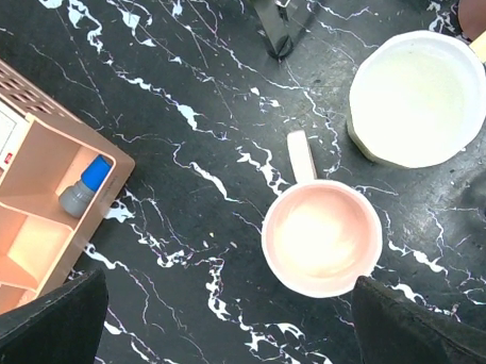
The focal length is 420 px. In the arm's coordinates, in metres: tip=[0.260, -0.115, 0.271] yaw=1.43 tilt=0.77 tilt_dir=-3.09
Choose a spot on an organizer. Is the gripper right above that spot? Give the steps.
Organizer: pixel (6, 257)
Spot straight below the gripper: (272, 229)
Error right in the image ≈ -0.285 m
Error up in the image ≈ -0.043 m
Image right, in the arm's axes = (cos(yaw), sin(yaw)) = (cos(1.43), sin(1.43)) = (0.140, 0.990)
Image up, in the arm's axes = (-sin(yaw), cos(yaw)) = (-0.990, 0.140)
Move = error right × image right + error up × image up = -0.285 × (0.140, 0.990) + (-0.043) × (-0.990, 0.140) = (0.003, -0.288) m
Goal = tip + move = (0.260, -0.115) + (0.003, -0.288) = (0.263, -0.403) m
Length of the move = √(0.003² + (-0.288)²) = 0.288 m
Lined up (within 0.02 m)? 0.288 ≥ 0.02, so no
